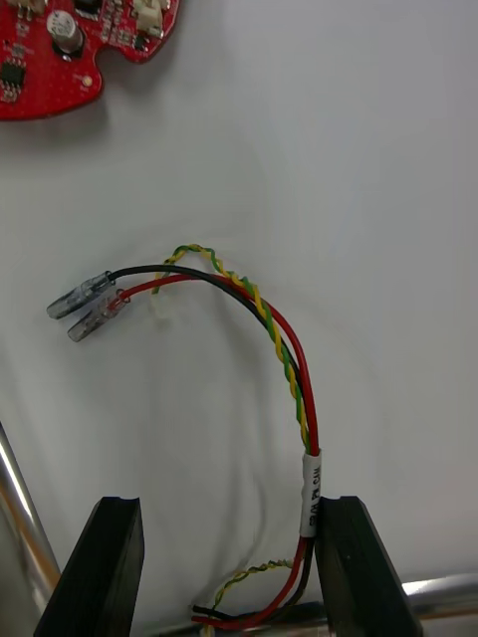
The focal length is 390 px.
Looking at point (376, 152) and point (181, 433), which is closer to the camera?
point (376, 152)

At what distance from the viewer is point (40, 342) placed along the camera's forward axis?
0.124 meters

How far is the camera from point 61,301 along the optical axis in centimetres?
11.9

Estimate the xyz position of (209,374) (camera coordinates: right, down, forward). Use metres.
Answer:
(-0.007, 0.019, 0.129)

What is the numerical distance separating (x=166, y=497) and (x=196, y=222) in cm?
9.8

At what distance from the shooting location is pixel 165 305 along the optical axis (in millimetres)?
122

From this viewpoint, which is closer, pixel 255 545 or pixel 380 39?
pixel 380 39

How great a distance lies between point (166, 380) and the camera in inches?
5.10

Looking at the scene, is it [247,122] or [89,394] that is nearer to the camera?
[247,122]

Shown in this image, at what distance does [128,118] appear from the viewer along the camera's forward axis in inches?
4.18

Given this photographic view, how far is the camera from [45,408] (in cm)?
13.1

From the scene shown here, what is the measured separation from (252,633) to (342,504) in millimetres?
105

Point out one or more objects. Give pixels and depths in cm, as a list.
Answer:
- round red circuit board (49,54): 9.0 cm

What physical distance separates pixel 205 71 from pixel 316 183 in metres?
0.042

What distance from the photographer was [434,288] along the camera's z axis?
0.407 feet

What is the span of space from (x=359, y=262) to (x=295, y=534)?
0.348 ft

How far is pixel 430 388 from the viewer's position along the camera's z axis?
0.134m

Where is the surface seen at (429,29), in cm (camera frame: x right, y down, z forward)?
(5.3, -7.7, 10.3)
